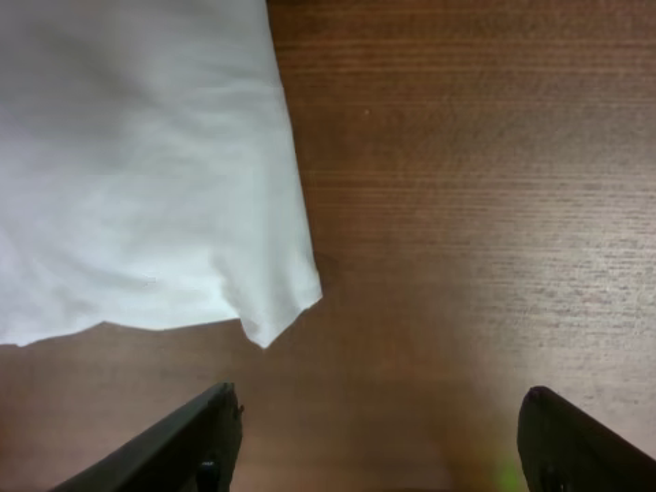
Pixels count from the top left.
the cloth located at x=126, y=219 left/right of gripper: left
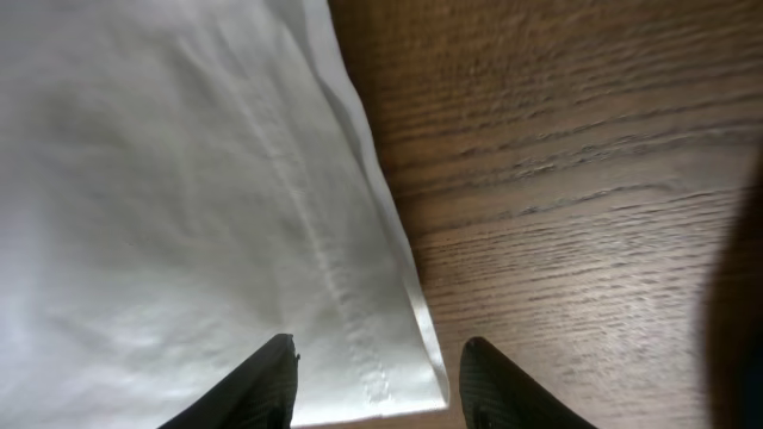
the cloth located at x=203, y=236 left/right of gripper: left
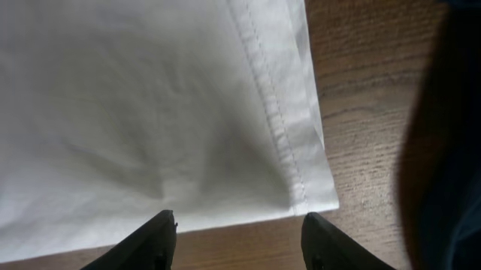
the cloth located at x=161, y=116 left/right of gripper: left
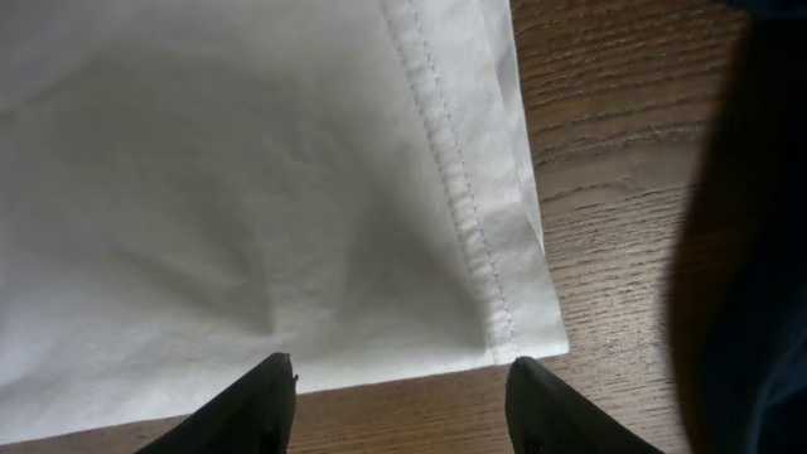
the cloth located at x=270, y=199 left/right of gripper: left
